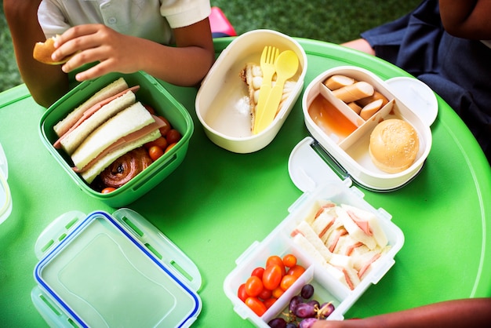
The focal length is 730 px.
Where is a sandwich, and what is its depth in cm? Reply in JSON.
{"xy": [107, 130], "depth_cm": 87.2}
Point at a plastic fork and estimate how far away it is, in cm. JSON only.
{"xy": [267, 80], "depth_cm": 93.3}
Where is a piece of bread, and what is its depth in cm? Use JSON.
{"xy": [111, 133], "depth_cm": 86.8}
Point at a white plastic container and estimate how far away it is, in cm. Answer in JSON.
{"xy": [288, 246], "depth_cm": 86.5}
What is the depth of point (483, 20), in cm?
94.8
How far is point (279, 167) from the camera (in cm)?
92.2
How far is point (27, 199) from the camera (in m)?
0.92
